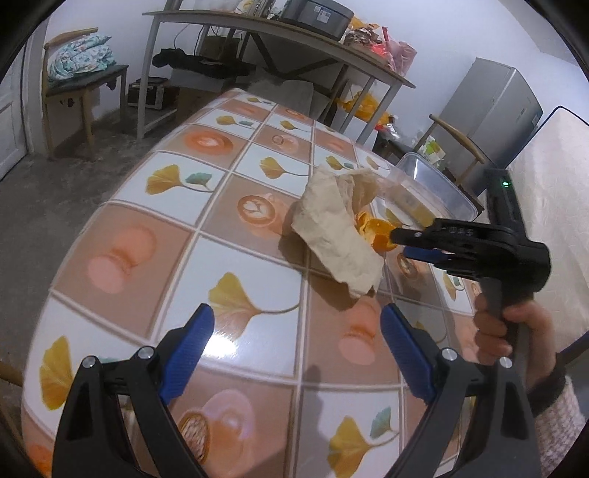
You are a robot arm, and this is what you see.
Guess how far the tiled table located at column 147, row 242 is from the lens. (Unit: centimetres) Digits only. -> 14
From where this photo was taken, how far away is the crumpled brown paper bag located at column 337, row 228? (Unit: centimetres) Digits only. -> 20
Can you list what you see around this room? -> I can see a patterned table, a crumpled beige item, an orange object, a clear plastic container, a hand holding a black device, a desk, chairs and a grey cabinet.
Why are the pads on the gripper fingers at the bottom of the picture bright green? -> They aren't green; the pads on those fingers are blue.
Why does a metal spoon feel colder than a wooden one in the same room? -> Metal conducts heat away from your hand faster than wood does, so it feels colder even at the same temperature.
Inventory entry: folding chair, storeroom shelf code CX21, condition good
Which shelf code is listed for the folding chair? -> CX21
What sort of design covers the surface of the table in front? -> It has a checked, tile-like design of white squares with yellow fan-shaped leaves and brownish squares with rounded shapes.
